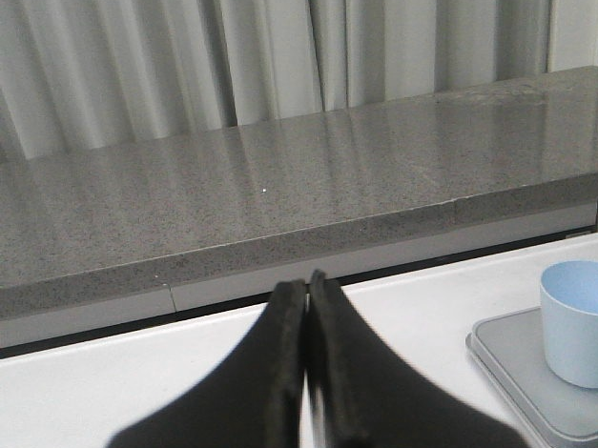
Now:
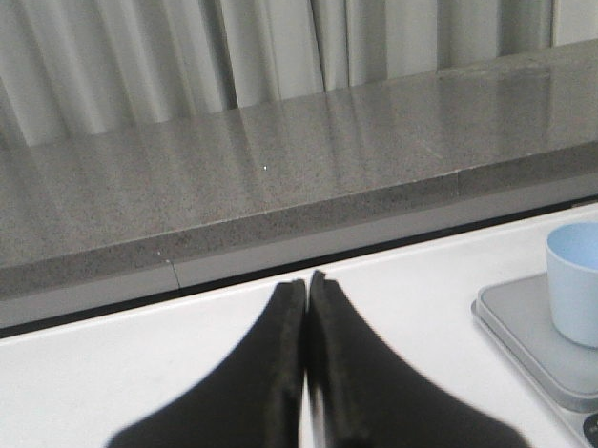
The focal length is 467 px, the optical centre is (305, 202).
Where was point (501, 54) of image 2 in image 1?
[497, 79]
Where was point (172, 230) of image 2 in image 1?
[170, 254]
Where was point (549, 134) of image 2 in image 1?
[544, 165]
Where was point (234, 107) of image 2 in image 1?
[233, 124]
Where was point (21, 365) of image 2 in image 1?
[16, 388]
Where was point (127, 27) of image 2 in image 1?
[129, 44]
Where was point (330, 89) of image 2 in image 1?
[329, 109]
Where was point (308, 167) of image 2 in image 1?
[306, 191]
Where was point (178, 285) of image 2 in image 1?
[175, 309]
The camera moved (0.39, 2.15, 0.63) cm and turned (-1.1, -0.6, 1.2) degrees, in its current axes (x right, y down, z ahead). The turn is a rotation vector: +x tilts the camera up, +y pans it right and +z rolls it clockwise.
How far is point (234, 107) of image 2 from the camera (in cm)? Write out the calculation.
In image 1: (233, 124)
Lens distortion: small
Corrected for the turn = (233, 124) rotated by (1.1, 0.6, -1.2) degrees = (236, 116)
Disparity in y = 116 − 107 = 9 px, too small to triangulate
Depth ≈ 117.1 cm
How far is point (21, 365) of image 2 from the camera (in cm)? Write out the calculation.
In image 1: (16, 388)
Lens distortion: small
Corrected for the turn = (16, 388) rotated by (1.1, 0.6, -1.2) degrees = (29, 382)
Disparity in y = 382 − 365 = 17 px
Pixels from centre = 382 − 202 = 180 px
Depth = (focal length × move down − pixels from centre × move ahead) ÷ disparity = (467 × 2.15 − 180 × 0.63) ÷ 17 = (1004.05 − 113.4) ÷ 17 = 890.65 ÷ 17 = 52.4 cm
